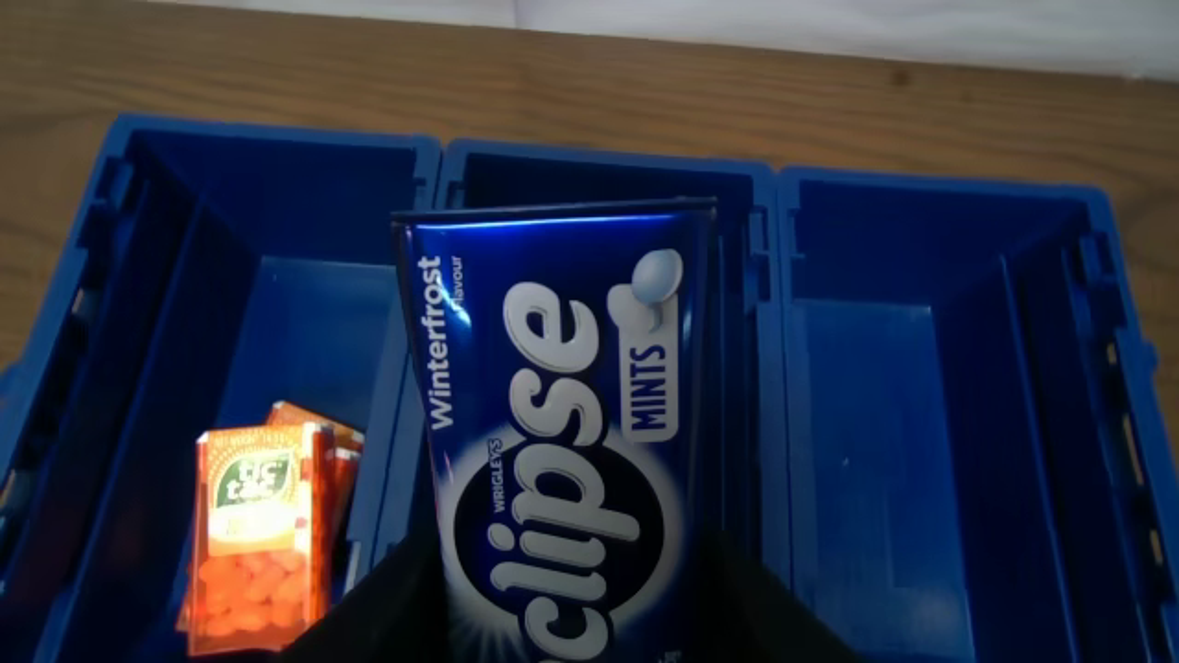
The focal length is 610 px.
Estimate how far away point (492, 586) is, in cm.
7.4
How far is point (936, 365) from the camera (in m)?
0.243
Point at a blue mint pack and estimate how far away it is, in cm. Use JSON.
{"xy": [555, 463], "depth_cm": 7.1}
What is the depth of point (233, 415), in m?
0.224
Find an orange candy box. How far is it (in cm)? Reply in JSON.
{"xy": [260, 536], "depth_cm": 17.6}
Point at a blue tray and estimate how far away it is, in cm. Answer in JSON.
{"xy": [922, 424], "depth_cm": 23.6}
